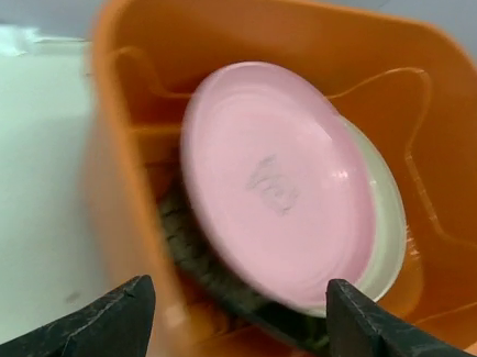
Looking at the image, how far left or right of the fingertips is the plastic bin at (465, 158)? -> 22 cm right
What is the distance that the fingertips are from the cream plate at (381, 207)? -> approx. 28 cm
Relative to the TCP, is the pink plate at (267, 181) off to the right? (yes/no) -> yes
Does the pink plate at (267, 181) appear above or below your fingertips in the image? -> above
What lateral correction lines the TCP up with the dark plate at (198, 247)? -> 3 cm left
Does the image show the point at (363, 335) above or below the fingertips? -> below
